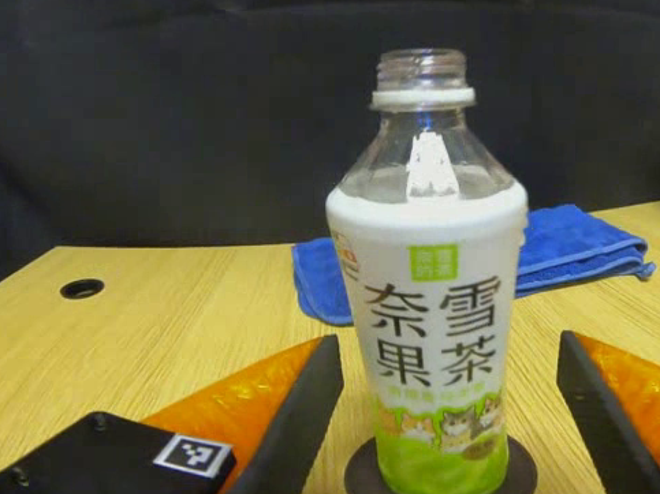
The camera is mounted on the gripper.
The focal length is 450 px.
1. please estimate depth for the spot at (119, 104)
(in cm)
approx. 50.7 centimeters
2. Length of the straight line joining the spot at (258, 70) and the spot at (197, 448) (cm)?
approx. 48.3 centimeters
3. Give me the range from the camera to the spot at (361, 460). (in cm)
approx. 21.5 centimeters
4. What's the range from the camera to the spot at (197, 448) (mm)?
approx. 91 millimeters
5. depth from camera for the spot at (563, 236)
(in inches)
approx. 16.4 inches
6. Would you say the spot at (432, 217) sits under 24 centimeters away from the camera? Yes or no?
yes
